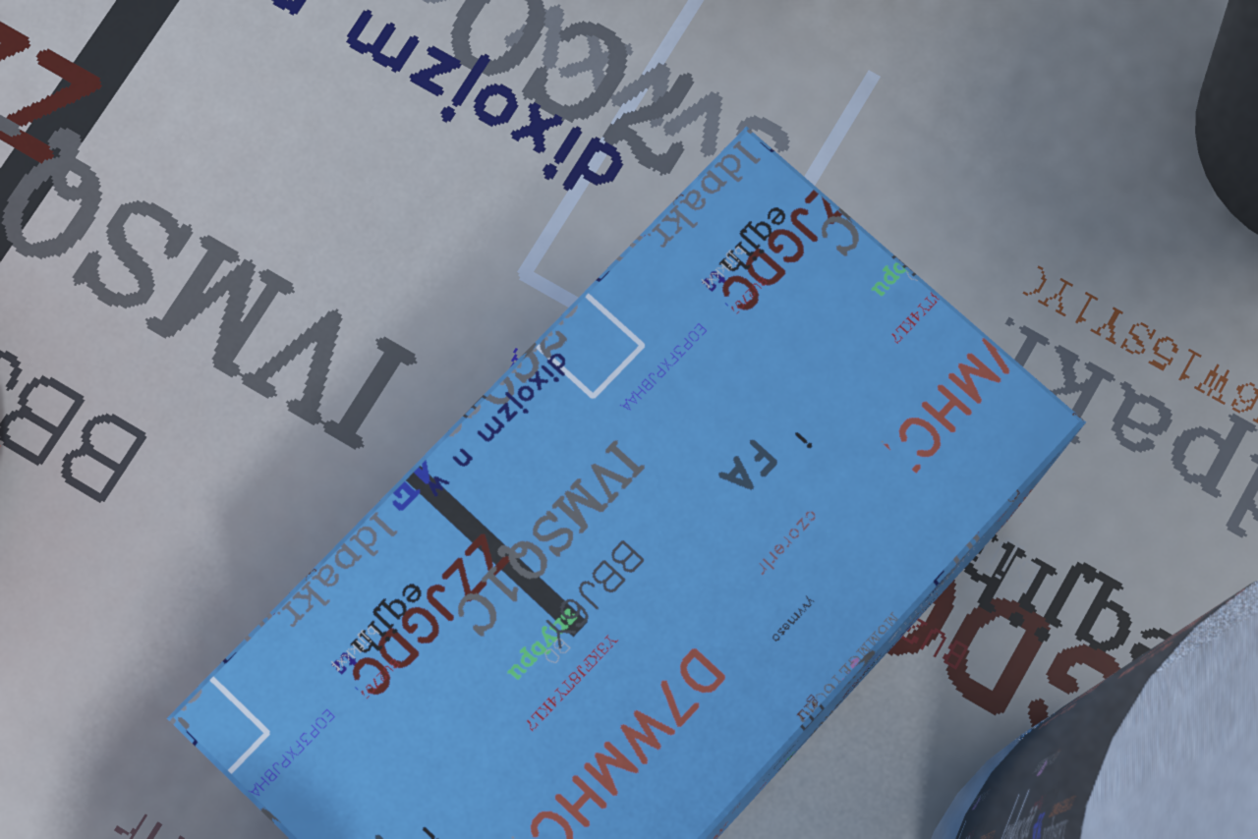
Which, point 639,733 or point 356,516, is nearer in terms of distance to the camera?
point 639,733

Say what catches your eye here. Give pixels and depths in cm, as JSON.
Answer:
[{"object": "box", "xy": [644, 543], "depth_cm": 33.4}]

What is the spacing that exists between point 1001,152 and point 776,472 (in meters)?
0.12

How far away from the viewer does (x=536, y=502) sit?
0.34 metres

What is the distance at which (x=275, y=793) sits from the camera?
326 mm

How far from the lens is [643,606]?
332 mm

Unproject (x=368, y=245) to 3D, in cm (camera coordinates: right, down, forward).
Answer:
(-4.7, -3.2, 42.5)

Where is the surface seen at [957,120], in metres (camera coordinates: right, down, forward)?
(0.060, -0.055, 0.430)

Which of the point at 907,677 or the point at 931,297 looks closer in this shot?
the point at 931,297

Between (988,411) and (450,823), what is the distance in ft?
0.32

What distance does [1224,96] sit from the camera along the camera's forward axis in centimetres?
39.6

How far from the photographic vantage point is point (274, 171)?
42.8cm

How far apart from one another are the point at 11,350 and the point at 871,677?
0.16 meters

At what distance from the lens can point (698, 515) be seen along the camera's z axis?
335 mm

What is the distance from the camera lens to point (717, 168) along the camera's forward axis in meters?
0.35

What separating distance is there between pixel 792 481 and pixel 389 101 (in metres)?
0.14

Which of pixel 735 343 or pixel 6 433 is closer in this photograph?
pixel 735 343

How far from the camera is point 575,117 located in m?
0.43
